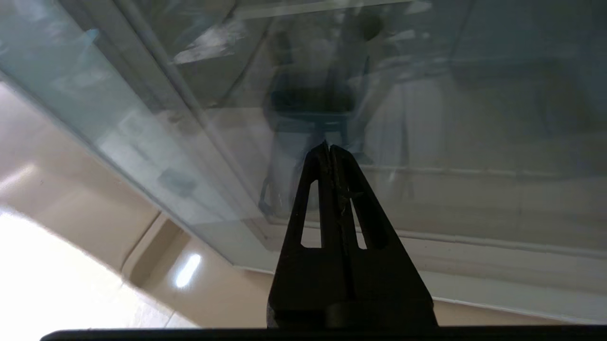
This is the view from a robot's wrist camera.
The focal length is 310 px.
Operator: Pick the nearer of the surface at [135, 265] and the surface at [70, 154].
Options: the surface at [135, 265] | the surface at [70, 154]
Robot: the surface at [135, 265]
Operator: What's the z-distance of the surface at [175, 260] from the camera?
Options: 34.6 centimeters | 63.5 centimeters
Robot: 34.6 centimeters
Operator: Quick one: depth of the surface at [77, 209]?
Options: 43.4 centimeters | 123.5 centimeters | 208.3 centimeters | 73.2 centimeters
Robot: 43.4 centimeters
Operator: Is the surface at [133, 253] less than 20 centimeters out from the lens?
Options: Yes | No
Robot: No
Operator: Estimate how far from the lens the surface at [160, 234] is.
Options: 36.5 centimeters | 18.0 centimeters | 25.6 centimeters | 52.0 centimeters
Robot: 36.5 centimeters
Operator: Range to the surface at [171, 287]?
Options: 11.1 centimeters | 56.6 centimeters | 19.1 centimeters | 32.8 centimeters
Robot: 32.8 centimeters
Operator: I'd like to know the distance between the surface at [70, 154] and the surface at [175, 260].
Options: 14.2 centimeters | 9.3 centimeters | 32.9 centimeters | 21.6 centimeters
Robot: 32.9 centimeters
